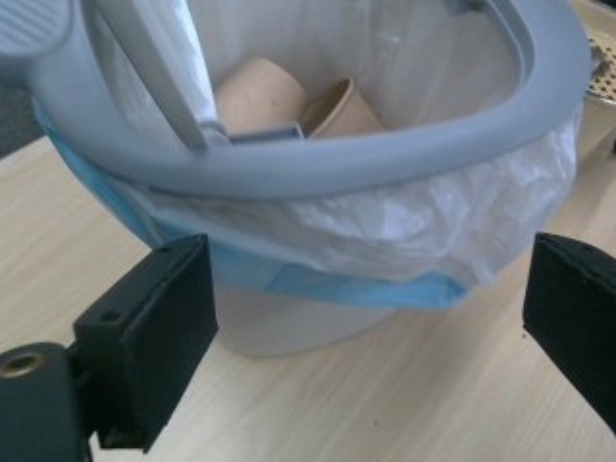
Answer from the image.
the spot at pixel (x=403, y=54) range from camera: 10.2 inches
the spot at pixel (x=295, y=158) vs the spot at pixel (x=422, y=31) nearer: the spot at pixel (x=295, y=158)
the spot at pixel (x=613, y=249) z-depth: 15.8 inches
